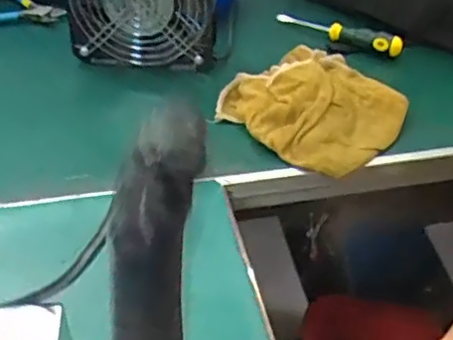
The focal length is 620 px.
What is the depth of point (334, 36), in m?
0.74
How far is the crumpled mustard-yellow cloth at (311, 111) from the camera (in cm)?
62.6
